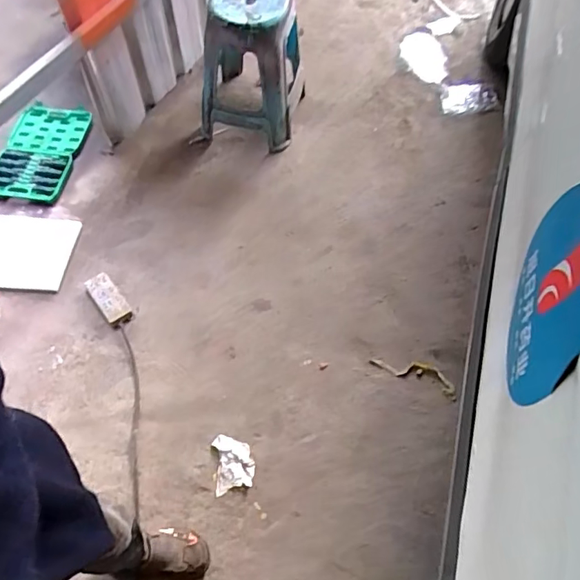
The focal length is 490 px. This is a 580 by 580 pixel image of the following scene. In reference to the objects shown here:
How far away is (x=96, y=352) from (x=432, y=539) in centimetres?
109.0

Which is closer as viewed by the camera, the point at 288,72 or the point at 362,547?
the point at 362,547

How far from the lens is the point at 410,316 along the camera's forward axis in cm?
163.5

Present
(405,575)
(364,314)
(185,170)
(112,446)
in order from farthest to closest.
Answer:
(185,170)
(364,314)
(112,446)
(405,575)

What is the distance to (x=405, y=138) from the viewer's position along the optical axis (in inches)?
84.09

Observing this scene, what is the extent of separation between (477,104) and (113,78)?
5.063ft

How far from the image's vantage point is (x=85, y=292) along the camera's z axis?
5.260ft

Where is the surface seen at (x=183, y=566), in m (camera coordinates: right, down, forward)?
(-0.254, 0.656, 1.169)

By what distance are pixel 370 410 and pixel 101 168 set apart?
56.90 inches

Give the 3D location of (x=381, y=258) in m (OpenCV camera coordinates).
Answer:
(0.324, -0.112, 1.745)

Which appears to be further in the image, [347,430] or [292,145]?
[292,145]

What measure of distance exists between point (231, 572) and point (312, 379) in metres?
0.55

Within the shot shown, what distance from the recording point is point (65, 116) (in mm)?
2033

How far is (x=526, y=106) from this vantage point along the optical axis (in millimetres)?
1271

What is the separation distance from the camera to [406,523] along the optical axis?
4.212ft

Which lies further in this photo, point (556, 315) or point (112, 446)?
point (112, 446)

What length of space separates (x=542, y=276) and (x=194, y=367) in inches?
39.65

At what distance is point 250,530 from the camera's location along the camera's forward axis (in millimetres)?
1266

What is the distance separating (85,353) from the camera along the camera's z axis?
1514 mm

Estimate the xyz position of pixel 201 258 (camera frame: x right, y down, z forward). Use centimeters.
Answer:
(-31.3, -11.0, 174.8)

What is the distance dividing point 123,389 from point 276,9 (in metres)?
1.39

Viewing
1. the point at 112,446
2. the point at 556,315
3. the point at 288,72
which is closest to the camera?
the point at 556,315

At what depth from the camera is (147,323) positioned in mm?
1588
